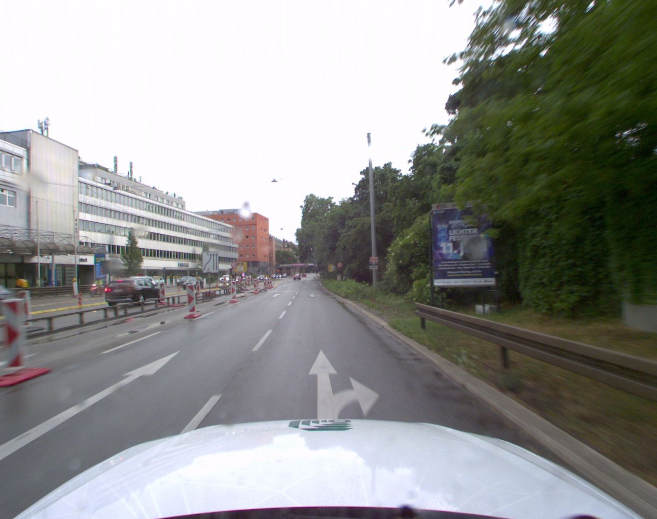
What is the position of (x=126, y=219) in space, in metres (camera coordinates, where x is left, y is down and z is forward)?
(41.36, -7.90, 76.53)

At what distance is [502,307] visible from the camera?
1421 cm

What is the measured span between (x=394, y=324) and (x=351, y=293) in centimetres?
1253

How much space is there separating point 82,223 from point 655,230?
7019 centimetres

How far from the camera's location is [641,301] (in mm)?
6805

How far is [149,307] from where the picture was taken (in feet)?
63.9

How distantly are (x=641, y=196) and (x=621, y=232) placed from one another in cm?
72

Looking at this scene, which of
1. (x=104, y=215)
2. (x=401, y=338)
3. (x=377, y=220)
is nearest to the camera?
(x=401, y=338)

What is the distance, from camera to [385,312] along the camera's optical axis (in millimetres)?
14596

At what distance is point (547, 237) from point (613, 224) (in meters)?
2.99

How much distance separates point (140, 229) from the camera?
74.2 m

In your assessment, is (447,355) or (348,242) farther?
(348,242)

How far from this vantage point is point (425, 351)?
7.08 meters

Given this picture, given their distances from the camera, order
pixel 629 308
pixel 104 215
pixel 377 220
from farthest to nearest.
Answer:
pixel 104 215
pixel 377 220
pixel 629 308

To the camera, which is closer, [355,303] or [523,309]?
[523,309]

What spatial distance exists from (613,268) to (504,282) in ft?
24.6

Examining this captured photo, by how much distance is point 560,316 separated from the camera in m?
9.95

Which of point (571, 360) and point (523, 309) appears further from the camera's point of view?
point (523, 309)

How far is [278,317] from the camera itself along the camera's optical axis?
1382cm

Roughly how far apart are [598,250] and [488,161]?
512cm

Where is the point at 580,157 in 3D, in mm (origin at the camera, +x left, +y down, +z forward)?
(-3556, -1416, 5611)

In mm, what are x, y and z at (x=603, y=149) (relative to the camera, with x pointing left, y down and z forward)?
(-3854, -1508, 5587)

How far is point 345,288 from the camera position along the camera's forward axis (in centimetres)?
2503
